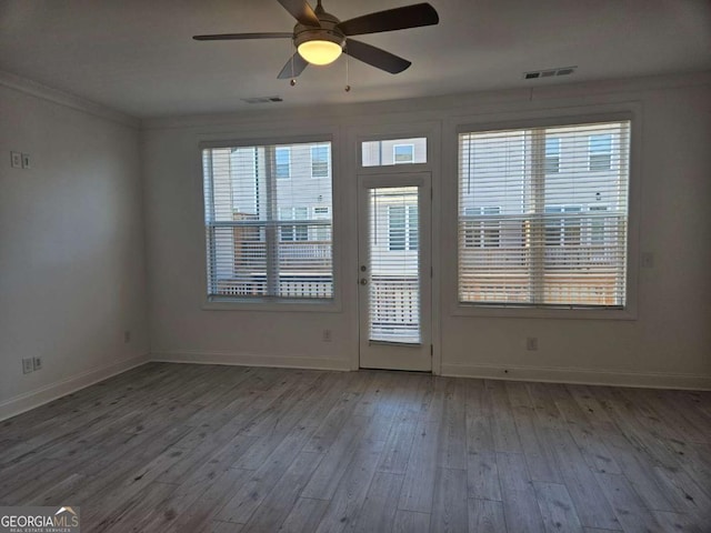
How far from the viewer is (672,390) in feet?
12.4

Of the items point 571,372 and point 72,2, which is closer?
point 72,2

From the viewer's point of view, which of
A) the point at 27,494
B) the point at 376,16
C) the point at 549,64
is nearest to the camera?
the point at 376,16

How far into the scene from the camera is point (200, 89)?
385 cm

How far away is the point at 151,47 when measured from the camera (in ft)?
9.71

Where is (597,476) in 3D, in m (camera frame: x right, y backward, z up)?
(1.41, -2.48, -1.23)

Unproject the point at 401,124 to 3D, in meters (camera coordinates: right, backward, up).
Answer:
(0.46, -4.28, 1.43)

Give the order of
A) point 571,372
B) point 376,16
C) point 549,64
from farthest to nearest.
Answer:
point 571,372, point 549,64, point 376,16

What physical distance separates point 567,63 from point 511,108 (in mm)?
688

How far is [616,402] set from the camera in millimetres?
3553

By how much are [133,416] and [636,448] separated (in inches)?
145

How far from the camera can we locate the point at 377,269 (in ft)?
14.5

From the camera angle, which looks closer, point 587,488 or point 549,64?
point 587,488

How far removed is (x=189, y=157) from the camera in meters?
4.79

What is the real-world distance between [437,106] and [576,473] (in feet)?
10.8

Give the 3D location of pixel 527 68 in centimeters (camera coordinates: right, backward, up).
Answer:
(139, -344, 161)

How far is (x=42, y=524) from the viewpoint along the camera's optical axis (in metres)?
2.16

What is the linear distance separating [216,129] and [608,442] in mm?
4617

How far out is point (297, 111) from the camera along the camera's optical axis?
448 centimetres

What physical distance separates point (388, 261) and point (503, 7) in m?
2.45

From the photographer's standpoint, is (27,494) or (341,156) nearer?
(27,494)

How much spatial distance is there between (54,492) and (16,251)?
212 cm

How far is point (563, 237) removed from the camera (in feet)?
13.1
